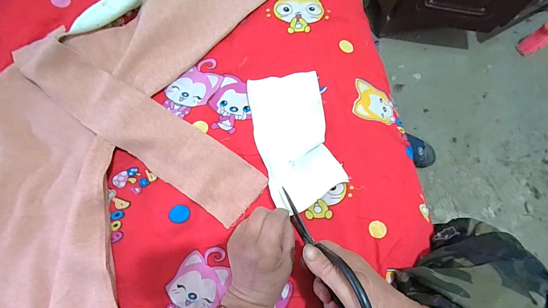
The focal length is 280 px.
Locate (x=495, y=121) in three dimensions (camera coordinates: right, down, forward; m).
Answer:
(0.751, -0.112, 0.948)

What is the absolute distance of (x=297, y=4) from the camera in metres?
0.434

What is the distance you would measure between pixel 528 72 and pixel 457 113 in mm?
318

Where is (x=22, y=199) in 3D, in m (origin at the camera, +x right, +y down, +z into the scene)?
(-0.336, 0.061, 0.373)

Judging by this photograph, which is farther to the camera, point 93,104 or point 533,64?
point 533,64

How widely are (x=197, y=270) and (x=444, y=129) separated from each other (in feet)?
2.960

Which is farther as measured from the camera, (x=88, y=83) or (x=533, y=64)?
(x=533, y=64)

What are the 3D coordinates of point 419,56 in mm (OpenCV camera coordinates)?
(516, -347, 991)

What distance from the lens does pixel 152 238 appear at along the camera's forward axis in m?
0.366

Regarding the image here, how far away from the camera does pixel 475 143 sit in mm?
922

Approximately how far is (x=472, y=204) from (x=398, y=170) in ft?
2.126

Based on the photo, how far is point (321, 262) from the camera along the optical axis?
27.1cm

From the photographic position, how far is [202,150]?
0.383 meters

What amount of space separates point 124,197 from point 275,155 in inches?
8.39

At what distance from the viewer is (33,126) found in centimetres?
40.5

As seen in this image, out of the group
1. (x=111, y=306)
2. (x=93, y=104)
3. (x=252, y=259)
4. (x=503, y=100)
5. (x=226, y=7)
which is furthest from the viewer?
(x=503, y=100)

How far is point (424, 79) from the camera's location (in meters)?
0.977

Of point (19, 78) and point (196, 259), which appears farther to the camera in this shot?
point (19, 78)

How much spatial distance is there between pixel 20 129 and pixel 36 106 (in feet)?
0.130

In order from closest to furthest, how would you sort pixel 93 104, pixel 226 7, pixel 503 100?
1. pixel 93 104
2. pixel 226 7
3. pixel 503 100

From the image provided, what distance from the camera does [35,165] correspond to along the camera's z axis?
15.22 inches

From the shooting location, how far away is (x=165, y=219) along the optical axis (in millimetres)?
372

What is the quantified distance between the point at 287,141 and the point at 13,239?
0.379 metres
